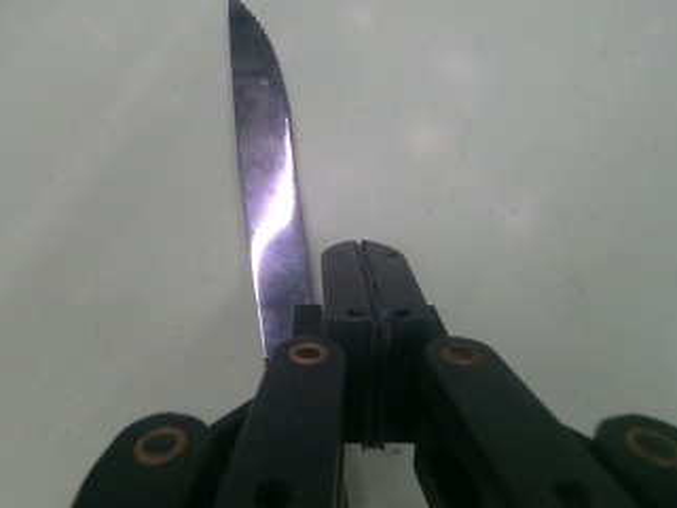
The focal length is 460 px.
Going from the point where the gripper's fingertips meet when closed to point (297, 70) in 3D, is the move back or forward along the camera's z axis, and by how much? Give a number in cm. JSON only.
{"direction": "forward", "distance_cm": 1.8}

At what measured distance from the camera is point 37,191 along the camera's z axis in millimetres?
117

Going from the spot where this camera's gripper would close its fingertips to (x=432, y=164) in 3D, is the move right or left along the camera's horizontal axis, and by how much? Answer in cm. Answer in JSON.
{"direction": "right", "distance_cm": 2.2}

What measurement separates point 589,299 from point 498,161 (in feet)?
0.140

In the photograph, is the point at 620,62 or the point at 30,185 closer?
the point at 30,185

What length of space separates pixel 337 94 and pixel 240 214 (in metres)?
0.045

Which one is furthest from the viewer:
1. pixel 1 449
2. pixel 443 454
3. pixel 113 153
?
pixel 113 153

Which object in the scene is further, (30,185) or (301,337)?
(30,185)

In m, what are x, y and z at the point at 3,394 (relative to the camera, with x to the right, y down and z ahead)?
(-0.080, 0.034, 0.103)

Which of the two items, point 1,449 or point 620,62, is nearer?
point 1,449

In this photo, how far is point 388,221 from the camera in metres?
0.121

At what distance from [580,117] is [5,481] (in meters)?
0.174

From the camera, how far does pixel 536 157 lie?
0.129m

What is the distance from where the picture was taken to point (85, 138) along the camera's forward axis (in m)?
0.122

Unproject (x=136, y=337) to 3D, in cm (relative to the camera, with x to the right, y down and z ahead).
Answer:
(-4.9, 2.0, 10.9)

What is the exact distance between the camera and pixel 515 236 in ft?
0.404

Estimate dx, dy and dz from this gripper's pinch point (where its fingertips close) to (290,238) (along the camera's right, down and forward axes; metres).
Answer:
(-0.016, -0.011, 0.005)

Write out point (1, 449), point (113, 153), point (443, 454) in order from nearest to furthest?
1. point (443, 454)
2. point (1, 449)
3. point (113, 153)

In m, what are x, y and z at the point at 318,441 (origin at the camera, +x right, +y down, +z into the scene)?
(-0.002, 0.022, 0.053)

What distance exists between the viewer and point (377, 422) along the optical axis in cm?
7.9

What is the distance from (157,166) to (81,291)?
0.125 feet

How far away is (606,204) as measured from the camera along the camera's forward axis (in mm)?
128

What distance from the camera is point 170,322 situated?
11.0 centimetres

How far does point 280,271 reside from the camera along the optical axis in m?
0.115

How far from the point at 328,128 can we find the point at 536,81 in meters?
0.062

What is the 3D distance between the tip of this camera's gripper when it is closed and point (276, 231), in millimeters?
24

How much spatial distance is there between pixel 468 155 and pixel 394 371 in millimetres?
73
